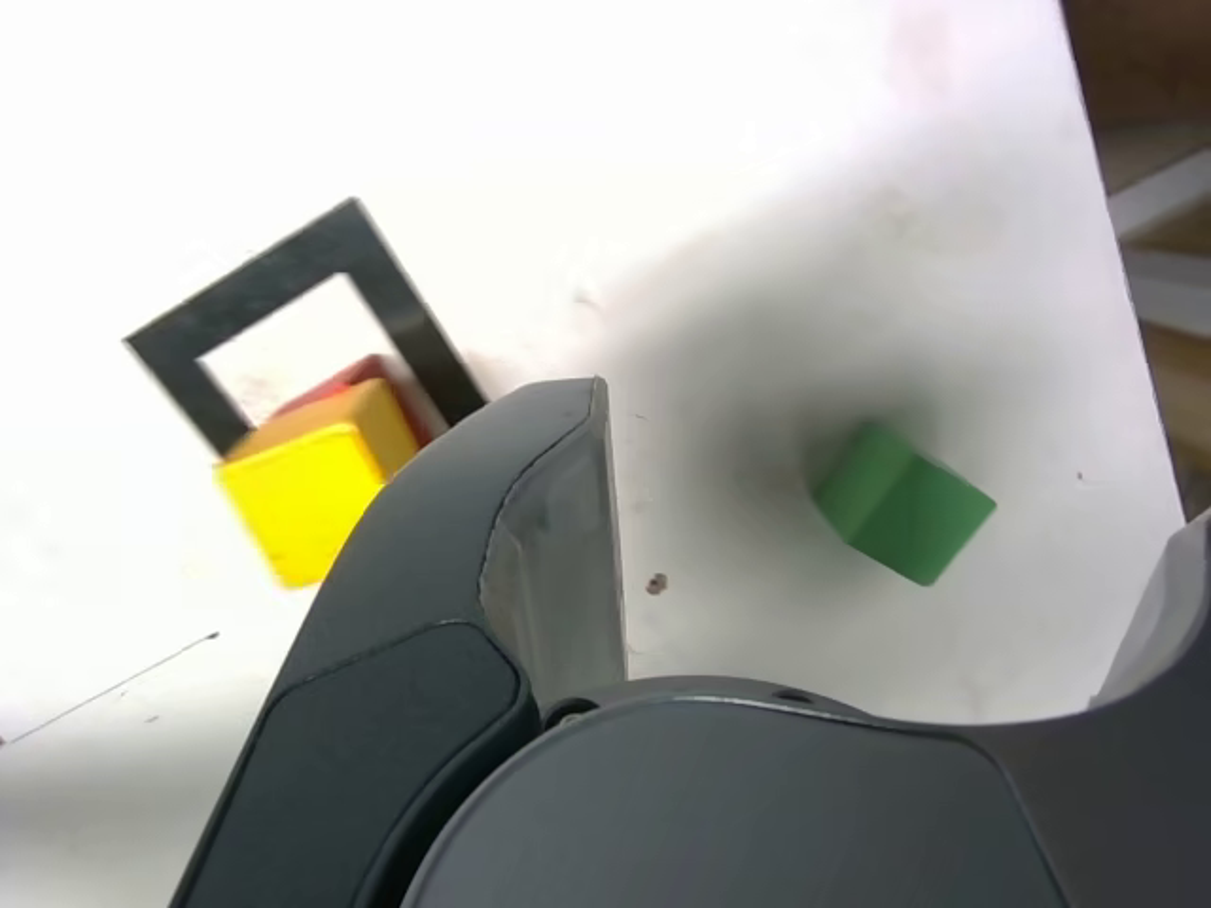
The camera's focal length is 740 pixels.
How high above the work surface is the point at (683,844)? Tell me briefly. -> Its height is 22.6 cm.
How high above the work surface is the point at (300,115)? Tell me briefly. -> Its height is 0.0 cm.
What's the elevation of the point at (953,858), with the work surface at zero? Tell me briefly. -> Its height is 22.9 cm.
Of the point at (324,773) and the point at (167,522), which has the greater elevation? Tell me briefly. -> It's the point at (324,773).
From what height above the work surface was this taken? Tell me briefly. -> It's 26.3 cm up.
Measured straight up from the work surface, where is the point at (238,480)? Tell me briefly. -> Its height is 7.7 cm.
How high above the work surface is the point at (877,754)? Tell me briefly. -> It's 22.1 cm up.
